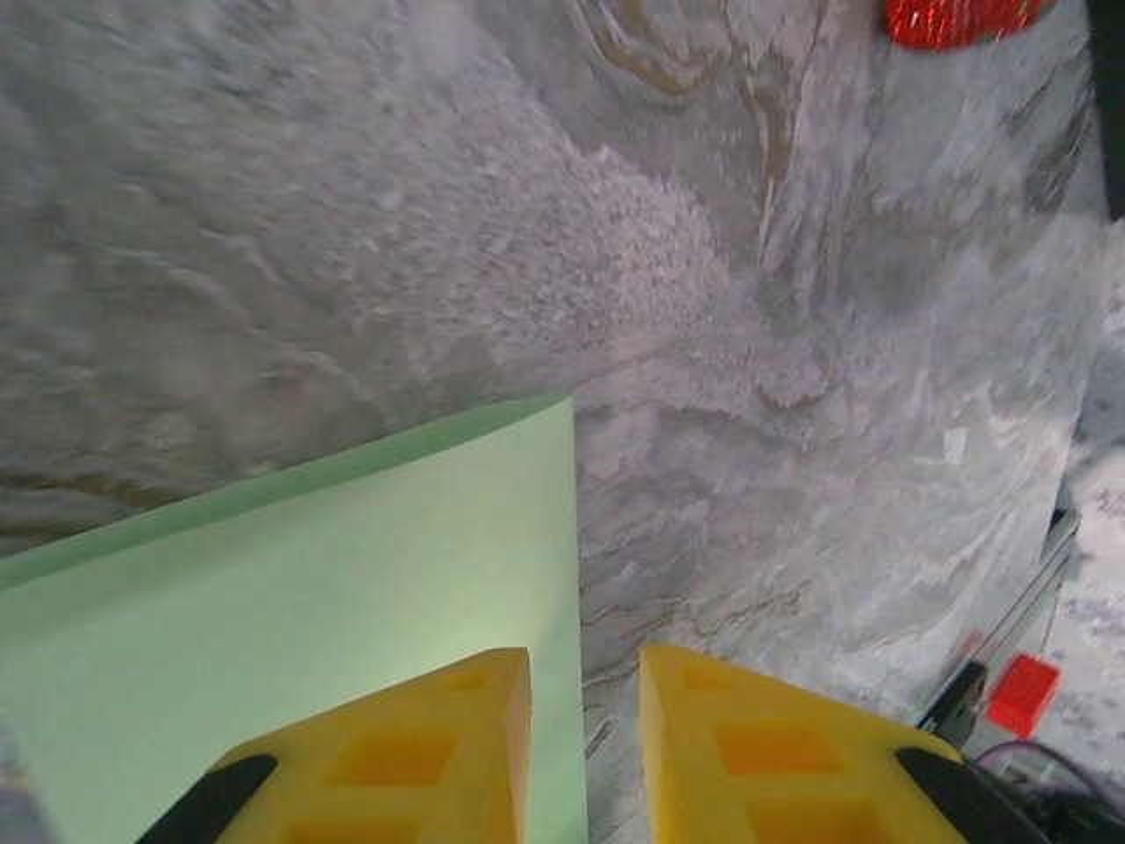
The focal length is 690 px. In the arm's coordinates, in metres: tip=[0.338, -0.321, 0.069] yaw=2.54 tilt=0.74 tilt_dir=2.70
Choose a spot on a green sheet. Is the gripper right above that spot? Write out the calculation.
Green sheet: pixel (169, 633)
Spot straight below the gripper: (408, 551)
Error right in the picture ≈ -0.039 m
Error up in the picture ≈ 0.001 m
Picture right, in the arm's axes = (cos(yaw), sin(yaw)) = (cos(2.54), sin(2.54)) = (-0.824, 0.566)
Picture up, in the arm's axes = (-sin(yaw), cos(yaw)) = (-0.566, -0.824)
Move = error right * picture right + error up * picture up = -0.039 * (-0.824, 0.566) + 0.001 * (-0.566, -0.824) = (0.032, -0.023) m
New position = tip + move = (0.338, -0.321) + (0.032, -0.023) = (0.370, -0.344) m
Length of the move = sqrt(0.032^2 + (-0.023)^2) = 0.039 m
Lined up (within 0.02 m)? 0.039 >= 0.02, so no
